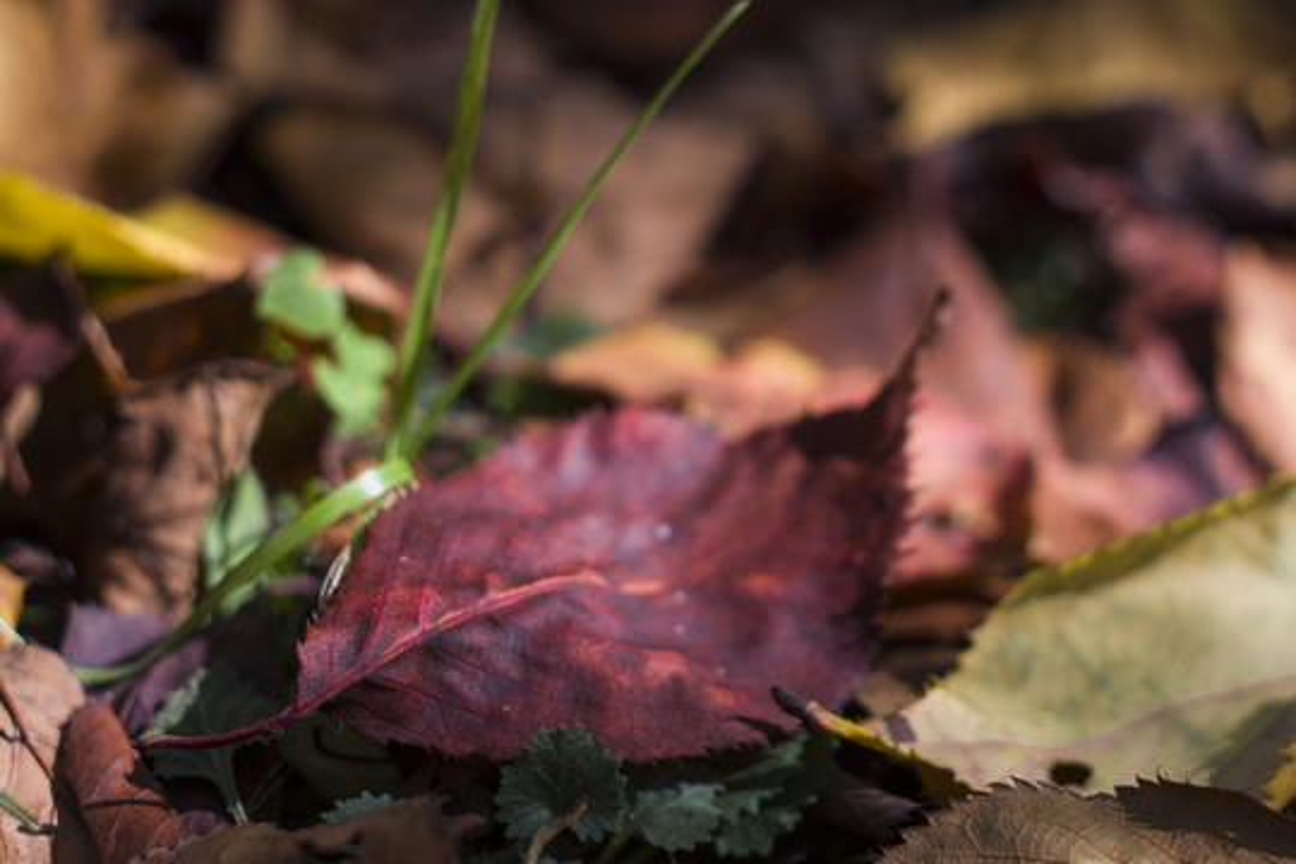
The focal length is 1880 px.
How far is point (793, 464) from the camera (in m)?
0.204
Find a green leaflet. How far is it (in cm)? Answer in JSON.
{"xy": [234, 534], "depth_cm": 20.0}
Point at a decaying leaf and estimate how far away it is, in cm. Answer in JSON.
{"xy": [620, 584], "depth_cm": 19.2}
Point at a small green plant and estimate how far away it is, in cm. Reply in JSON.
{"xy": [332, 337], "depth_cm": 22.8}
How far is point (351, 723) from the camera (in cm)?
17.4
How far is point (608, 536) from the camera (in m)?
0.197
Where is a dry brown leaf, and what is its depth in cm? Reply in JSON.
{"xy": [142, 476], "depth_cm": 20.7}
